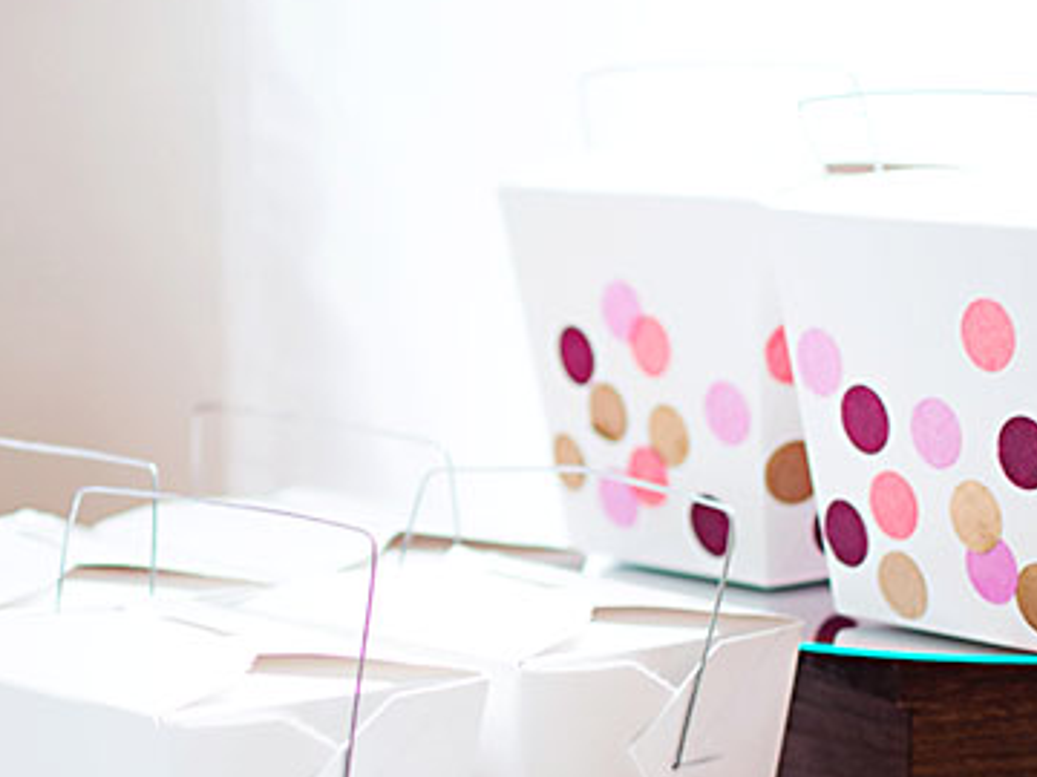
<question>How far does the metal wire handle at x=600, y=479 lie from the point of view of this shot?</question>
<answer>about 37.0 in</answer>
